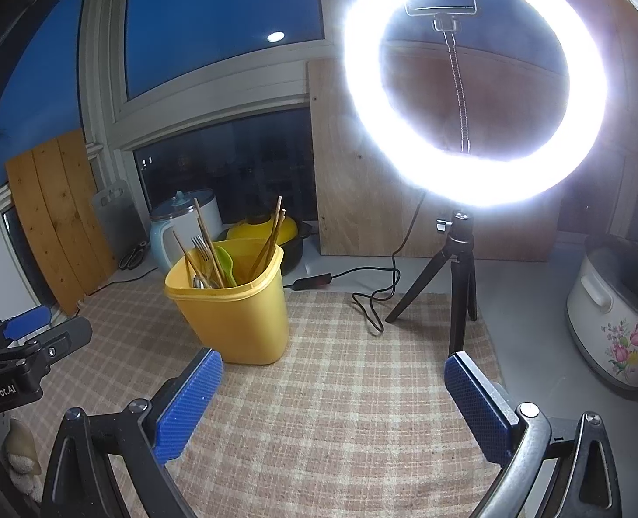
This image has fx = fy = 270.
(1) What margin of depth does the point at (252, 156) have over the point at (158, 304)? Reply in plain English.
Solution: The point at (252, 156) sits deeper in the scene than the point at (158, 304), by 14.2 cm.
